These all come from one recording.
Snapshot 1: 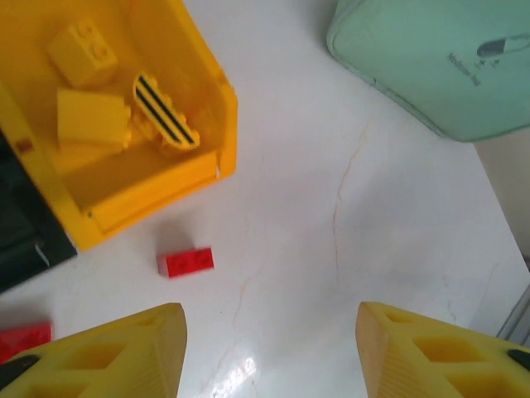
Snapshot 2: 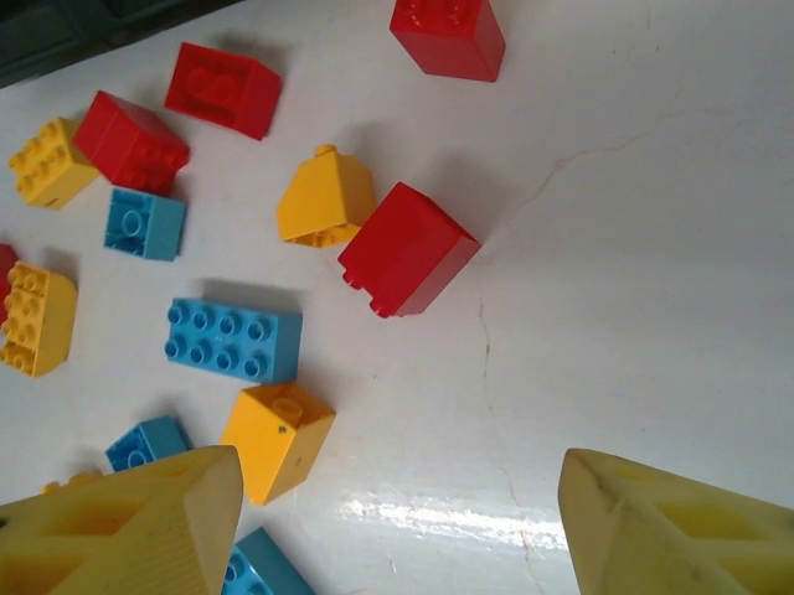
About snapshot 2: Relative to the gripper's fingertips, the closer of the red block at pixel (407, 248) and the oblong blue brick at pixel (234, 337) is the red block.
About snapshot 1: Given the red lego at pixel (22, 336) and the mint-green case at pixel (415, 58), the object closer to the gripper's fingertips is the red lego.
